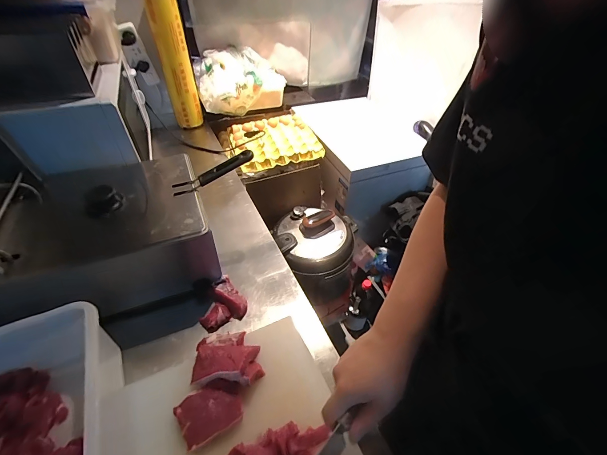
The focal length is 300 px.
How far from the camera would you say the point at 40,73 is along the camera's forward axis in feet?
2.019

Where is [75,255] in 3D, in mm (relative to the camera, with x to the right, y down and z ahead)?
(-348, 43, 462)

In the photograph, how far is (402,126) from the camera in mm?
1412

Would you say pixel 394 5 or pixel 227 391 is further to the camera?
pixel 394 5

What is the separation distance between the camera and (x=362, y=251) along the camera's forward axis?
3.878ft

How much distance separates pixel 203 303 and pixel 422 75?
47.93 inches

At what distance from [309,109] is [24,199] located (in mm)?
1048

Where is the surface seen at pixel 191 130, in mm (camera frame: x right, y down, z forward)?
(-399, -346, 1079)

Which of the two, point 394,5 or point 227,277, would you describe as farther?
point 394,5

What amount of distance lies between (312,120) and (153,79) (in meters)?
0.644

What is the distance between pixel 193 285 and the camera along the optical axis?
589mm

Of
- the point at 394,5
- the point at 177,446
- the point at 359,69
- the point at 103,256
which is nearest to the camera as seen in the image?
the point at 177,446

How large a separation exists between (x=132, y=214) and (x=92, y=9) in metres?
0.473

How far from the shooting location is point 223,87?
3.529ft

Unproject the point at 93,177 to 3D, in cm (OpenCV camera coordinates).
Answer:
(-43.6, -10.5, 62.6)

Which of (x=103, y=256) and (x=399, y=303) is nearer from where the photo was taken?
(x=399, y=303)

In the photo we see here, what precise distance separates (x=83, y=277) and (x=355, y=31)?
1.288m

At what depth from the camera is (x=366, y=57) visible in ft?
4.343

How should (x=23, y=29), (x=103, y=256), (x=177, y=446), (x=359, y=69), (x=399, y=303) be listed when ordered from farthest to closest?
(x=359, y=69), (x=23, y=29), (x=103, y=256), (x=177, y=446), (x=399, y=303)

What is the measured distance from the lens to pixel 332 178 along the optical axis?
1066 millimetres

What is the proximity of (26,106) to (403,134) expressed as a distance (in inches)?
52.39

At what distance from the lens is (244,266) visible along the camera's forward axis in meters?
0.669

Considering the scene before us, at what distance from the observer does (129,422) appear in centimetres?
41.1
